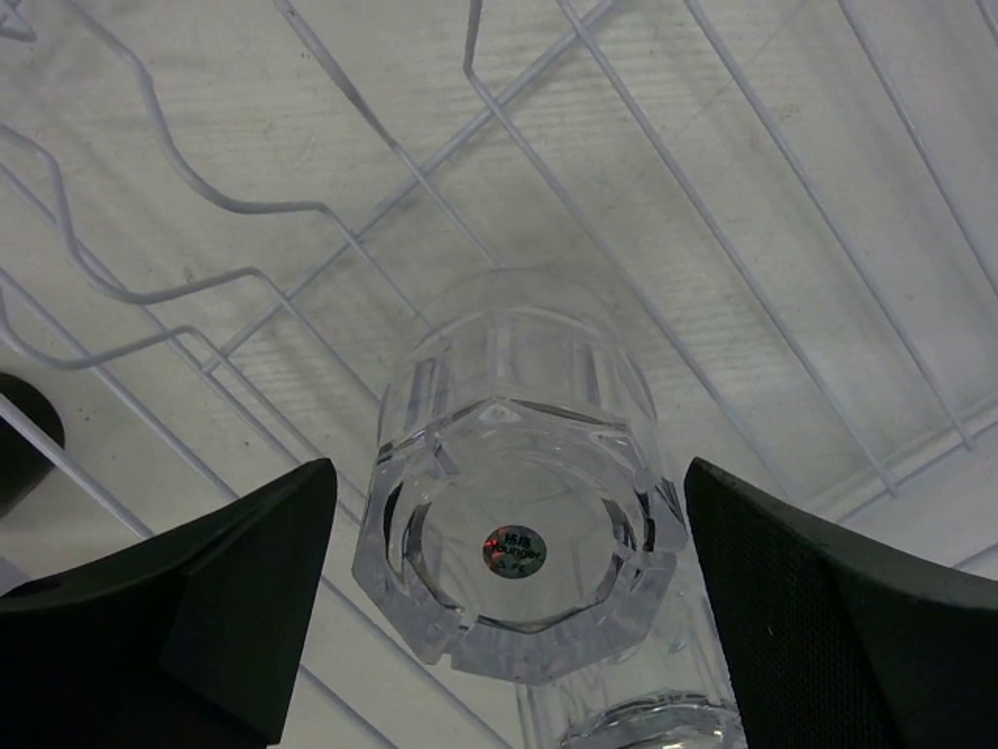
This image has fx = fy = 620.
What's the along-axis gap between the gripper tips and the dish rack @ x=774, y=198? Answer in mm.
94
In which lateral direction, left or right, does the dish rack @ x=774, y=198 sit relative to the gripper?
right
